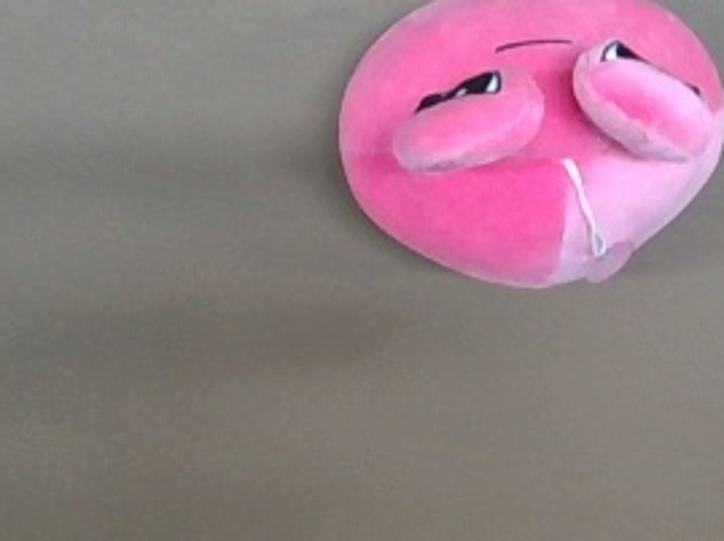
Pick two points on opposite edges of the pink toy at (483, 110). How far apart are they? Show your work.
Physical size ≈ 17.5 cm
Opposite edges: (361, 65), (697, 189)
Size in the image = sqrt((697 - 361)^2 + (189 - 65)^2) = 358 px
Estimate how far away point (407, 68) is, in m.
0.49
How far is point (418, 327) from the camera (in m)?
0.62
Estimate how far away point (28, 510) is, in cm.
66.9
